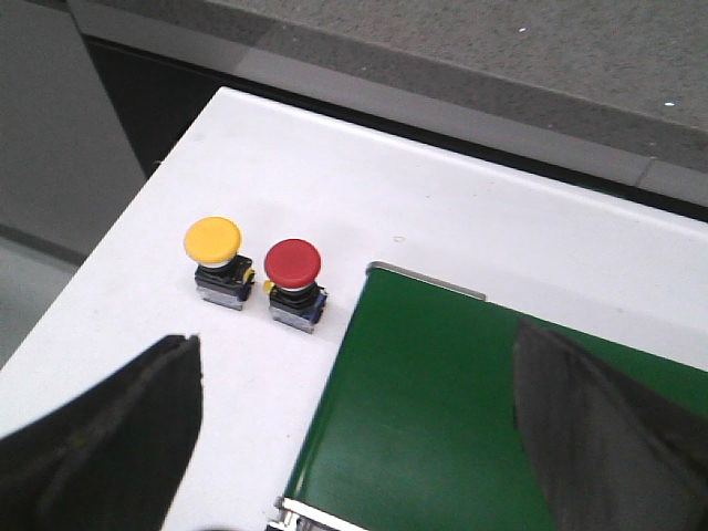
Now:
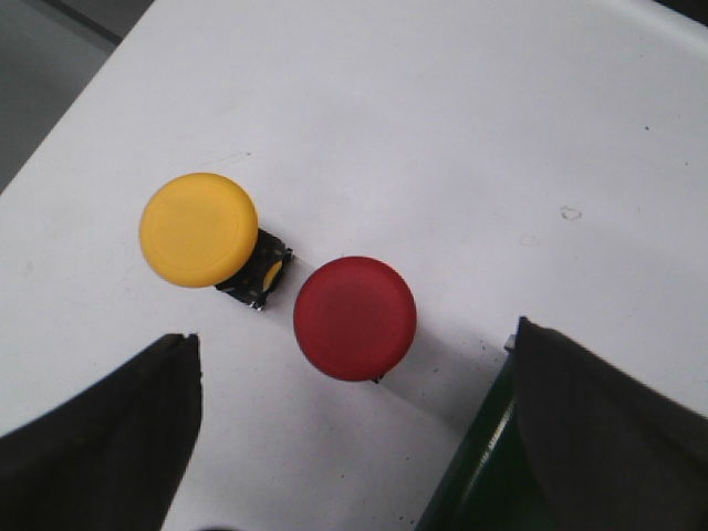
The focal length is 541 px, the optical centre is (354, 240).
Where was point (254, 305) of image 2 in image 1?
[238, 300]
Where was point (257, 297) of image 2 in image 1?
[240, 286]
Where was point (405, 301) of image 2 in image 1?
[314, 252]
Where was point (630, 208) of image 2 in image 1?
[428, 232]
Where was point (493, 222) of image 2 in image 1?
[361, 248]
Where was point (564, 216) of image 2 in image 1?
[395, 240]
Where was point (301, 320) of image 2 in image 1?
[268, 266]
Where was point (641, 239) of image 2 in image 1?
[436, 245]
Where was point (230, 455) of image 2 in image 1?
[232, 388]
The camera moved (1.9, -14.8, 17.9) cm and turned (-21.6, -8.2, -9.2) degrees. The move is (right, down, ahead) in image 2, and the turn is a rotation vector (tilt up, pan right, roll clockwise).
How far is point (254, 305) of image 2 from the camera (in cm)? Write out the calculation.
In image 1: (238, 300)
Lens distortion: small
Corrected for the turn = (238, 300) rotated by (21.6, 8.2, 9.2) degrees = (324, 80)
Parallax in y = 80 - 305 = -225 px
Pixels from centre = 80 - 240 = -160 px
Depth = (focal length * move down - pixels from centre * move ahead) / parallax = (541 * (-14.8) - (-160) * 17.9) / (-225) = (-8006.8 - (-2864)) / (-225) = -5142.8 / (-225) = 22.9 cm
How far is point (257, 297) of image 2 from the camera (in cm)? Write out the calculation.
In image 1: (240, 286)
Lens distortion: small
Corrected for the turn = (240, 286) rotated by (21.6, 8.2, 9.2) degrees = (327, 66)
Parallax in y = 66 - 297 = -231 px
Pixels from centre = 66 - 240 = -174 px
Depth = (focal length * move down - pixels from centre * move ahead) / parallax = (541 * (-14.8) - (-174) * 17.9) / (-231) = (-8006.8 - (-3114.6)) / (-231) = -4892.2 / (-231) = 21.2 cm
